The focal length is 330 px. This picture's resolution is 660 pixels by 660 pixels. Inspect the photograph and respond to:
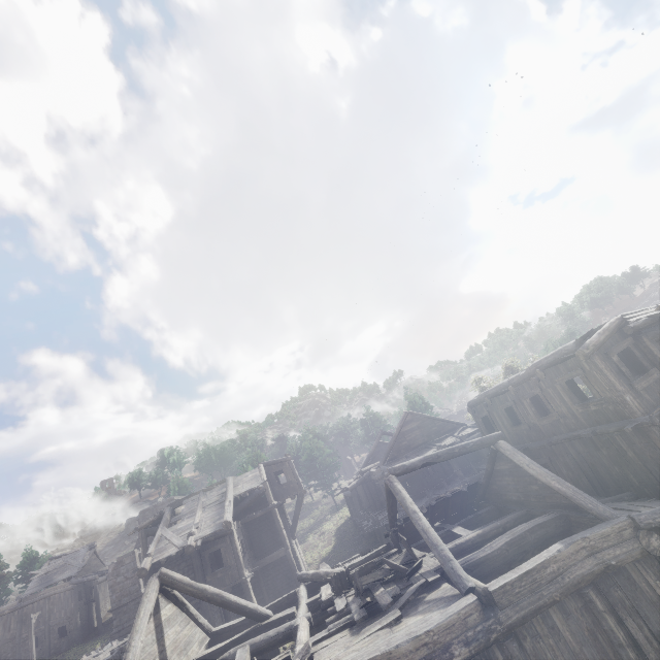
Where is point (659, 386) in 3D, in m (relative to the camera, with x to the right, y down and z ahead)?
(11.08, 1.89, 11.10)

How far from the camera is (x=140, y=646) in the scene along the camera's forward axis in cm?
952

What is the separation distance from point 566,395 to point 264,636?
13.9 metres

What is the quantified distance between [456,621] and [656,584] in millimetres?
5055

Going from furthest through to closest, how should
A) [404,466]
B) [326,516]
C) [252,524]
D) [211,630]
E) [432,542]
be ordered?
[326,516]
[252,524]
[211,630]
[404,466]
[432,542]

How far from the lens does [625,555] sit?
827 cm

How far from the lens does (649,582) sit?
8070mm

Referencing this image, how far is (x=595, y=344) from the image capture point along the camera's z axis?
11.5m

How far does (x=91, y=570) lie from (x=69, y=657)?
10168 mm

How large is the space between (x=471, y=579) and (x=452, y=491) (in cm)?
691

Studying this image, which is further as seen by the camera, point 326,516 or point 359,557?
point 326,516

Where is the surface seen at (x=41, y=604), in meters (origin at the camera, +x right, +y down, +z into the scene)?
(-29.83, 28.45, 34.16)

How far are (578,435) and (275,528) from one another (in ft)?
67.3

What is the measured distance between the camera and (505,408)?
16.6 m

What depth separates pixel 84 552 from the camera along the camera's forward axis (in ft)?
129

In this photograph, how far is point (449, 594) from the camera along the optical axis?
8.95 metres

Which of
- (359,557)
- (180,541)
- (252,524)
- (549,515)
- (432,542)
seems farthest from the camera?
(252,524)

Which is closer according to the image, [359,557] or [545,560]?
[545,560]

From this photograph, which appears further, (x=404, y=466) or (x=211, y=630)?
(x=211, y=630)

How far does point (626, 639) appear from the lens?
7.51m

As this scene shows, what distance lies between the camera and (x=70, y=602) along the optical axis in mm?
34469

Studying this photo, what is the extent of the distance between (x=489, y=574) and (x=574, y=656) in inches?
108

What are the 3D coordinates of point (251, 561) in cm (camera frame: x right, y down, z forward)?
(-513, 1506, 2147)
